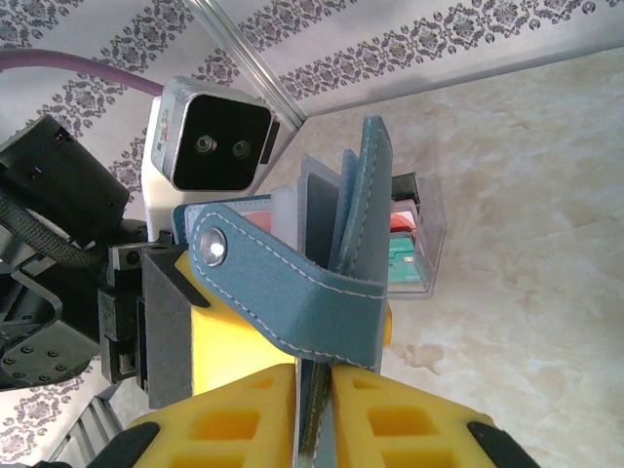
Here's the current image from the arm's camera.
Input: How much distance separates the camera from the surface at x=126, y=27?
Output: Approximately 27.3 in.
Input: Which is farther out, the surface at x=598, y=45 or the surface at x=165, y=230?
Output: The surface at x=598, y=45 lies farther out.
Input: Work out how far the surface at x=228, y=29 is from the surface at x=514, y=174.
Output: Looks like 25.7 in.
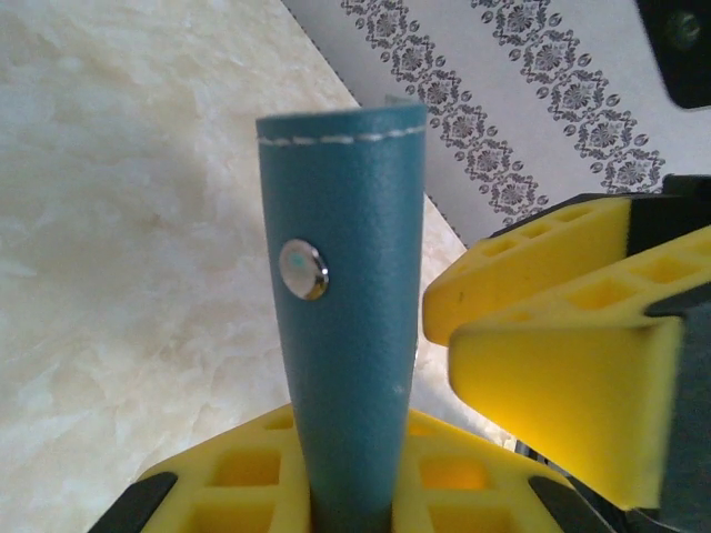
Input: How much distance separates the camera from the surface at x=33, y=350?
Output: Approximately 8.2 in.
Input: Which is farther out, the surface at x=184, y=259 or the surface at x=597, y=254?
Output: The surface at x=184, y=259 lies farther out.
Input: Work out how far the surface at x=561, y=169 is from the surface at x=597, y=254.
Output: Looks like 20.7 in.
